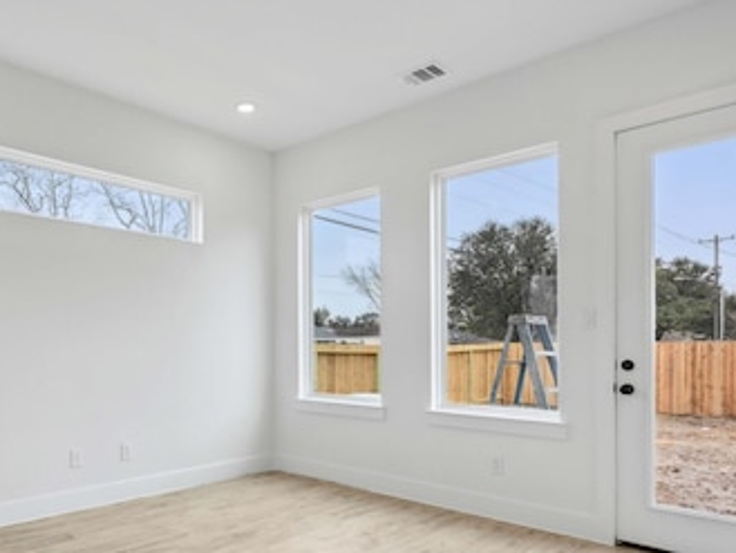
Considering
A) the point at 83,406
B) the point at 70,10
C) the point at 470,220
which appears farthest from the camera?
the point at 470,220

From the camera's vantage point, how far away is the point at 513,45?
4.02m

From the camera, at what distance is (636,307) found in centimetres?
372

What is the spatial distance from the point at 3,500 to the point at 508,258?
3.72 metres

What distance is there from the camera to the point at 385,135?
4.93m

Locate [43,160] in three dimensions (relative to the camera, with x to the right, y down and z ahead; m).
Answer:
(-2.21, -0.79, 3.78)

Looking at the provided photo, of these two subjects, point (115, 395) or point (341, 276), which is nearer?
point (115, 395)

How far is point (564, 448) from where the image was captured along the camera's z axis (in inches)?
152

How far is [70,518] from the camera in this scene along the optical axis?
3491mm

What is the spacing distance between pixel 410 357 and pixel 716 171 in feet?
6.86

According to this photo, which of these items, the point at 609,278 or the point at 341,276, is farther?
the point at 341,276

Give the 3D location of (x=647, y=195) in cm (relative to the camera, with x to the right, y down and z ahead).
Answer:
(149, -41, 378)

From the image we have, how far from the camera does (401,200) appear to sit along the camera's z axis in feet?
15.7

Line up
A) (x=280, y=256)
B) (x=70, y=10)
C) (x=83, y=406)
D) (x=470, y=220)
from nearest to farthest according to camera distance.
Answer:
(x=70, y=10) → (x=83, y=406) → (x=470, y=220) → (x=280, y=256)

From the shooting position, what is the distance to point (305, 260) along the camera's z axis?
5.47 metres

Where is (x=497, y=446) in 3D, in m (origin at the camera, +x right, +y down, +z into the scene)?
(0.82, 1.16, 4.10)

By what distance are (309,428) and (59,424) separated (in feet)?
7.19

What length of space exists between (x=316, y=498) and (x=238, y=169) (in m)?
2.91

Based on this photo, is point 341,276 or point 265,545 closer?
point 265,545

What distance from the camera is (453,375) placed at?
178 inches

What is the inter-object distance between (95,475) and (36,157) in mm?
2243

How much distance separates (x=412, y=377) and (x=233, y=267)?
182cm

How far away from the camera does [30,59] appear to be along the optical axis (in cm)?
360
